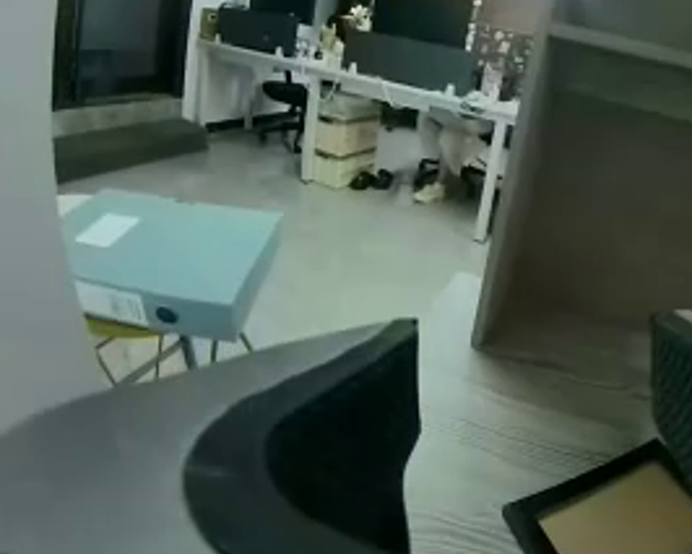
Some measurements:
Query: Depth to pixel <417, 198>, please. Give it in cm. Answer in a sentence.
Result: It's roughly 257.6 cm from the lens.
Query: Give the depth of pixel <295, 1> relative to the camera. Give it in cm. Tell me briefly.
Result: About 241.0 cm from the camera.
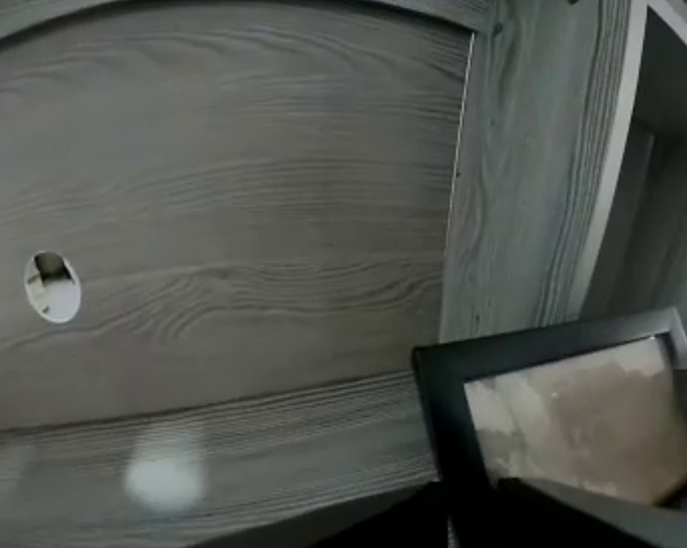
Query: Depth to pixel <499, 79>, please. Give it in cm. Answer in a sentence.
Result: It's roughly 15.9 cm from the lens.
Query: Give the depth of pixel <507, 326> relative to the camera. Give it in cm. Tell me briefly.
Result: About 16.0 cm from the camera.
